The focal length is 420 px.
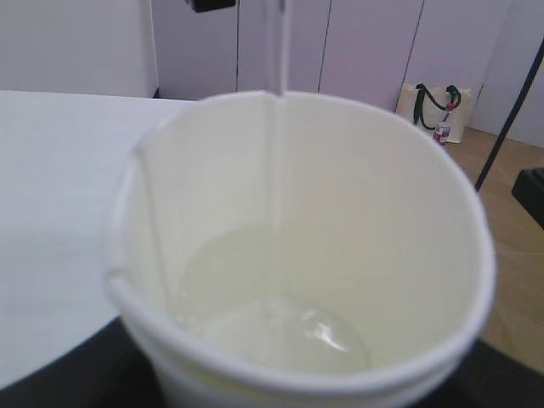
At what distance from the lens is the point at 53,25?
83.6 cm

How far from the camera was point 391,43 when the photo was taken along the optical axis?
64.19 inches

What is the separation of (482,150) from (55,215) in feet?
6.254

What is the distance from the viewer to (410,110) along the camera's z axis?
5.944 ft

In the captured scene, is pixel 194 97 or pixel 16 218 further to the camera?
pixel 194 97

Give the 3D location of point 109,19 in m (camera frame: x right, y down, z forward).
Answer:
(-0.432, -0.452, 1.121)

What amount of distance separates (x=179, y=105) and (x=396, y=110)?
1.510 m

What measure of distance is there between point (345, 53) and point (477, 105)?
67.1 centimetres

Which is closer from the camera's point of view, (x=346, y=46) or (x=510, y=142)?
(x=346, y=46)

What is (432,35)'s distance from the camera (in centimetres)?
164.7

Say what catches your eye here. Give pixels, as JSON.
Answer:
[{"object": "water", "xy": [276, 170]}]

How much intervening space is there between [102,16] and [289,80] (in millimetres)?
786

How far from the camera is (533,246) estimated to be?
4.445ft

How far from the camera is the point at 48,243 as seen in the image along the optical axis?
0.897 ft

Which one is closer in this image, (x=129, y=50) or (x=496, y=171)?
(x=129, y=50)

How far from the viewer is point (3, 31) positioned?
2.233ft

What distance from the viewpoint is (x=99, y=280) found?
252 millimetres

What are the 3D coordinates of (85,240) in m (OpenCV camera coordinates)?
(-0.124, 0.033, 0.279)
